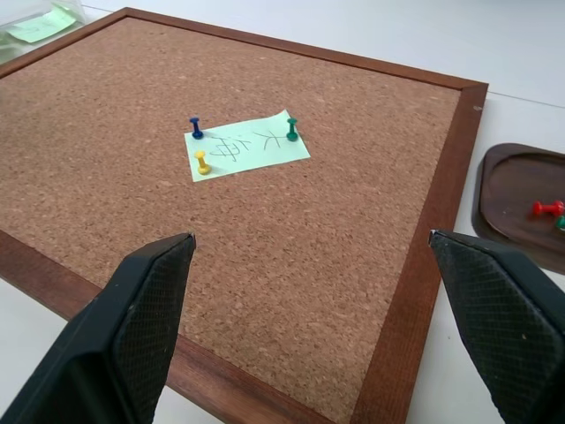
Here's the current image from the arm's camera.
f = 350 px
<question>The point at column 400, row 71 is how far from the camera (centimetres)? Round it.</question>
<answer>~30 centimetres</answer>
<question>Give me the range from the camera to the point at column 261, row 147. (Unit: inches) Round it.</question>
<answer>~9 inches</answer>
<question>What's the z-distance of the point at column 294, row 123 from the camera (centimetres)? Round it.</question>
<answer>~23 centimetres</answer>
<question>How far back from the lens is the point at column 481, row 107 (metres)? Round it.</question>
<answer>~0.25 metres</answer>
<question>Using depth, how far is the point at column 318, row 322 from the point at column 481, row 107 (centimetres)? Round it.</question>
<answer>~21 centimetres</answer>
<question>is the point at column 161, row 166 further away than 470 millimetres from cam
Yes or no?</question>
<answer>no</answer>
